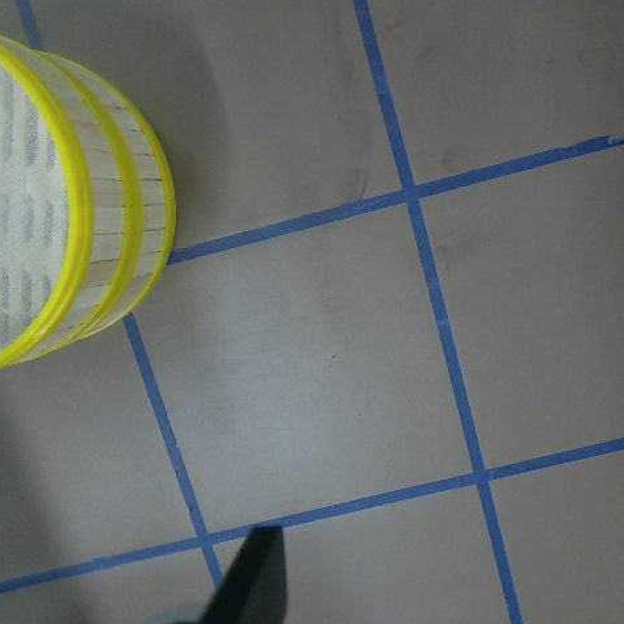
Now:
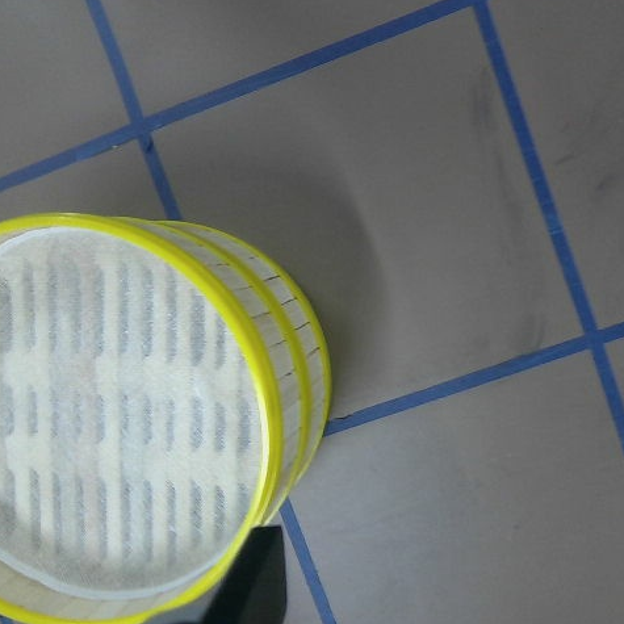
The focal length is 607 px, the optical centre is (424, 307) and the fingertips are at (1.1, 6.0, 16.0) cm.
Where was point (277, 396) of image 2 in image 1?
[89, 191]
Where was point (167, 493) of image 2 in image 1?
[1, 279]
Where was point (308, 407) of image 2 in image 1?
[135, 219]
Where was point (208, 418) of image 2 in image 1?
[38, 214]
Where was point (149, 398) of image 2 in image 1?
out of view
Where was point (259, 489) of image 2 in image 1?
[64, 271]
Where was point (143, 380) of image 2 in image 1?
out of view
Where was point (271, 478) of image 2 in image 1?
[77, 264]
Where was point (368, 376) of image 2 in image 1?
[210, 213]
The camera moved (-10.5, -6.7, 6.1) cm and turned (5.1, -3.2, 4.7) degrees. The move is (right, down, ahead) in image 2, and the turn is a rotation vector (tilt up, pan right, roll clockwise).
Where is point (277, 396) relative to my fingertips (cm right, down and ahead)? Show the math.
In image 1: (89, 191)
Lens distortion: small
With the camera's turn undone = (89, 191) rotated by (-5.1, 3.2, -4.7) degrees = (129, 274)
Parallax in x = 129 - 277 = -148 px
Pixels from centre = 129 - 424 = -295 px
Depth = (focal length * move right - pixels from centre * move ahead) / parallax = (607 * (-10.5) - (-295) * 6.1) / (-148) = (-6373.5 - (-1799.5)) / (-148) = -4574 / (-148) = 30.9 cm
Right of the camera = (x - centre x) * depth / focal length = (277 - 424) * 30.9 / 607 = -7.5 cm
Down from the camera = (y - centre y) * depth / focal length = (396 - 307) * 30.9 / 607 = 4.5 cm
Offset = (right, down, depth) - fingertips = (-7.5, 4.5, 30.9) - (1.1, 6.0, 16.0) = (-8.6, -1.5, 14.9) cm
Would the fingertips close on that exact spot? no
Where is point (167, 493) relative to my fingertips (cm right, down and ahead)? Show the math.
In image 1: (1, 279)
Lens distortion: small
With the camera's turn undone = (1, 279) rotated by (-5.1, 3.2, -4.7) degrees = (50, 365)
Parallax in y = 365 - 493 = -128 px
Pixels from centre = 365 - 307 = 58 px
Depth = (focal length * move down - pixels from centre * move ahead) / parallax = (607 * (-6.7) - 58 * 6.1) / (-128) = (-4066.9 - 353.8) / (-128) = -4420.7 / (-128) = 34.5 cm
Right of the camera = (x - centre x) * depth / focal length = (167 - 424) * 34.5 / 607 = -14.6 cm
Down from the camera = (y - centre y) * depth / focal length = (493 - 307) * 34.5 / 607 = 10.6 cm
Offset = (right, down, depth) - fingertips = (-14.6, 10.6, 34.5) - (1.1, 6.0, 16.0) = (-15.7, 4.6, 18.5) cm
Would the fingertips close on that exact spot? no
